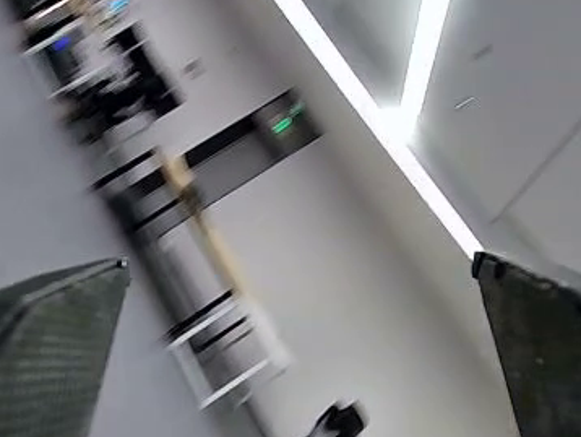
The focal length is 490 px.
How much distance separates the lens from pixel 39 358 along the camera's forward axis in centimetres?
7.3

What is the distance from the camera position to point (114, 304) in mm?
97

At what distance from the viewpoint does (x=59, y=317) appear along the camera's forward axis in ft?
0.251

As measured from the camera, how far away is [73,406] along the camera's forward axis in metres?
0.083

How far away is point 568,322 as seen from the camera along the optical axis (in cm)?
6.6

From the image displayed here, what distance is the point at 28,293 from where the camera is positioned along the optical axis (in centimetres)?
7.3

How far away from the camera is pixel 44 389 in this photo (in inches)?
2.93

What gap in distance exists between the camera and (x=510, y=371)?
0.278ft

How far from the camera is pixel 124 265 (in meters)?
0.099
